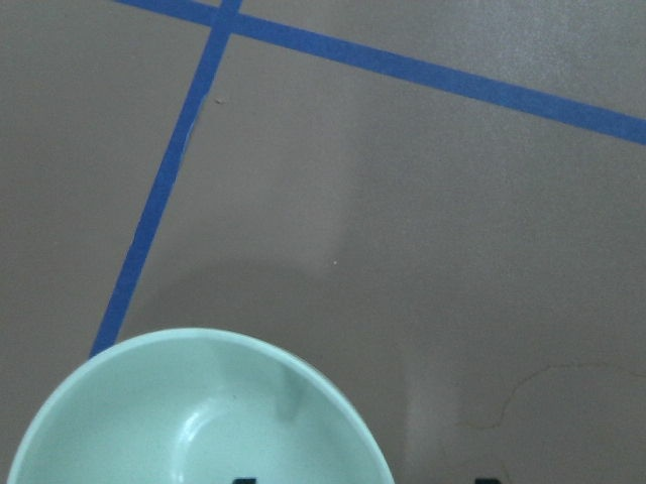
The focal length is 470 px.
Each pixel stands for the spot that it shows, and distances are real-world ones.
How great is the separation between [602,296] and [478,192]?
63 mm

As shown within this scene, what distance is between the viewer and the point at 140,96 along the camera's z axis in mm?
223

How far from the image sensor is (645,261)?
0.182m

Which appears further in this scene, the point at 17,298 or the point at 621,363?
the point at 17,298

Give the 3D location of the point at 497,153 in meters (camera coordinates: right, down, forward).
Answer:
(0.073, -0.036, 0.195)

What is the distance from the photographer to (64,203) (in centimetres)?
22.5

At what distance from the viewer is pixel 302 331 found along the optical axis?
0.201m

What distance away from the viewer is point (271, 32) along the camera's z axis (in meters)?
0.215

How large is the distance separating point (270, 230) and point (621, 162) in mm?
148

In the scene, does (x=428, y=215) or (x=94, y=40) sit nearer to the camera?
(x=428, y=215)

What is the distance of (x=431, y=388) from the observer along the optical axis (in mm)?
191

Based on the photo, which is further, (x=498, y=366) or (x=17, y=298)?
(x=17, y=298)

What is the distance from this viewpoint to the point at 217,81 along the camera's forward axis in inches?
8.56

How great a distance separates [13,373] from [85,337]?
0.136 feet

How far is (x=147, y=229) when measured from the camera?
0.711 ft

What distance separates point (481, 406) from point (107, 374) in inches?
5.61

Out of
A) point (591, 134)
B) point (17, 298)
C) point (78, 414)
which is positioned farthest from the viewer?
point (17, 298)

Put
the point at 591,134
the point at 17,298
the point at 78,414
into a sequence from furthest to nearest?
1. the point at 17,298
2. the point at 591,134
3. the point at 78,414

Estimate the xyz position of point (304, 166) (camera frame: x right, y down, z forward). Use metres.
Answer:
(-0.008, -0.033, 0.207)

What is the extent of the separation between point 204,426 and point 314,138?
0.133m

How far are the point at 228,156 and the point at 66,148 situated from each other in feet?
0.274

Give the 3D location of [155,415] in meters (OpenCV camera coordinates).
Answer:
(-0.068, 0.071, 0.189)

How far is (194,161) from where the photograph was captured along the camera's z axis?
0.708ft
